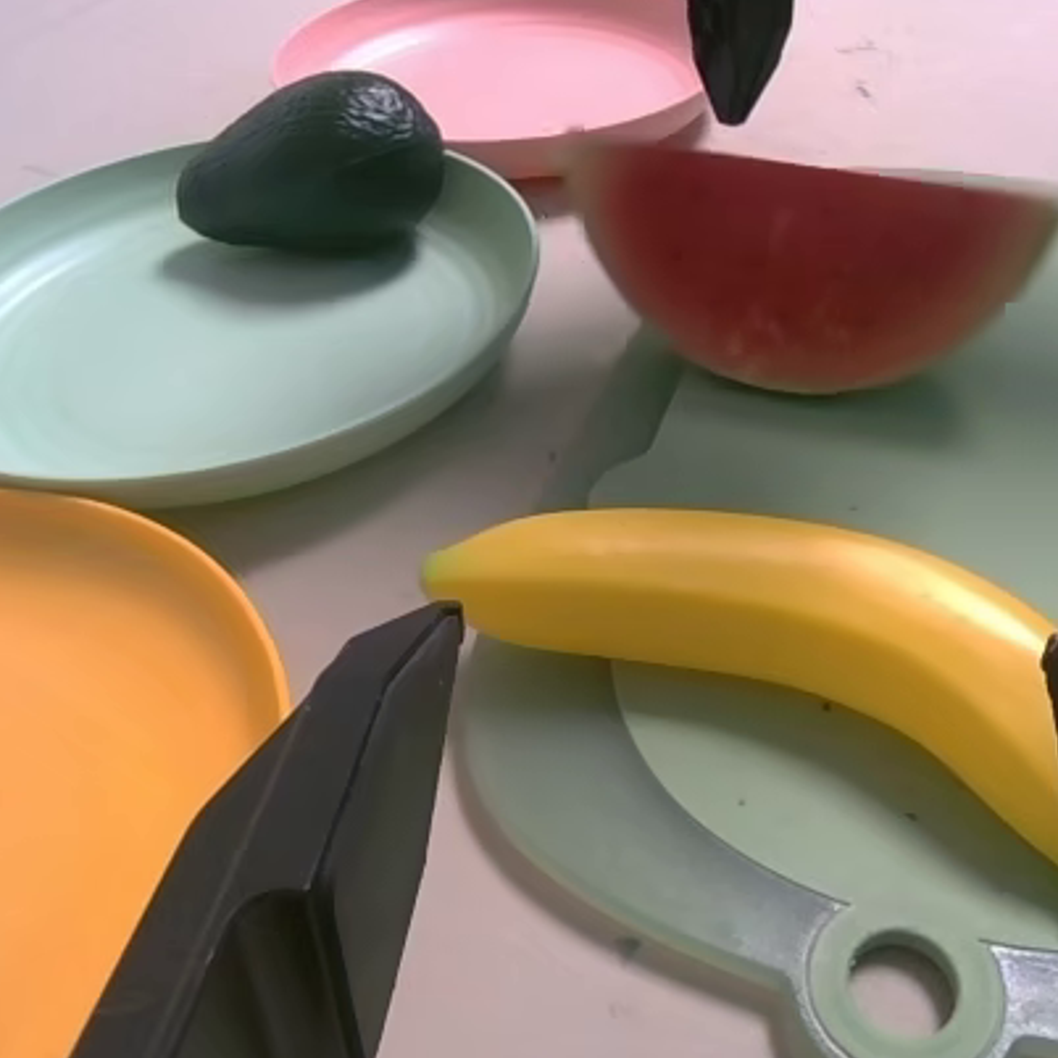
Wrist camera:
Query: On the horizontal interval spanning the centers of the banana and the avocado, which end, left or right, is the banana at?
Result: right
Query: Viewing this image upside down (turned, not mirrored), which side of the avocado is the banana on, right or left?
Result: left
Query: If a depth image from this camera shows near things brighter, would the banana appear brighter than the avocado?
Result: yes
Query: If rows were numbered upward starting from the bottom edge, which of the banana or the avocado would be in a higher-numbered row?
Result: the avocado
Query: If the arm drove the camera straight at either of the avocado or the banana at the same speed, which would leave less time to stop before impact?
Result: the banana
